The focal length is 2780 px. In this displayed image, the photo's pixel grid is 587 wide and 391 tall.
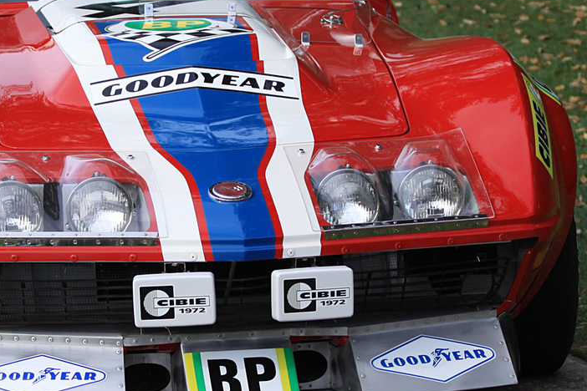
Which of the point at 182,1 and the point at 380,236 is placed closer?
the point at 380,236

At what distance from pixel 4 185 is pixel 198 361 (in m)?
0.68

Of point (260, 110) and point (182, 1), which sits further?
point (182, 1)

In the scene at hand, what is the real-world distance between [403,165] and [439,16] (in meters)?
12.3

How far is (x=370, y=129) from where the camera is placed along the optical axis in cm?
756

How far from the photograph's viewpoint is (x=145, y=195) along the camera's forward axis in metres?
6.95

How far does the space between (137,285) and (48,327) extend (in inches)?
14.8

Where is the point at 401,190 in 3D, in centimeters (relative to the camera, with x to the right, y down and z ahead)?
(28, -1, 717)

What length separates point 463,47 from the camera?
839 centimetres

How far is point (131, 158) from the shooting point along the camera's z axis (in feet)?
23.4

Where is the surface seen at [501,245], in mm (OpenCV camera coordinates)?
(546, 131, 7316)

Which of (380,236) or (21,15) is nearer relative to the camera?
(380,236)

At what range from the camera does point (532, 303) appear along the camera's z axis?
8.21 metres

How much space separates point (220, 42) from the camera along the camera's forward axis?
26.3 feet

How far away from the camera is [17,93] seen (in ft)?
25.2

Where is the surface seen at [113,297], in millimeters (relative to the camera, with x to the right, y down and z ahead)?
(-450, 256, 6927)

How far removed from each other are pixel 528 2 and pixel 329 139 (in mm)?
12529

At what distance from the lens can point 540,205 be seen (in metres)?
7.30

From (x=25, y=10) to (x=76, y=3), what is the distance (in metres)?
0.24

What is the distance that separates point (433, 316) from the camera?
7427 mm
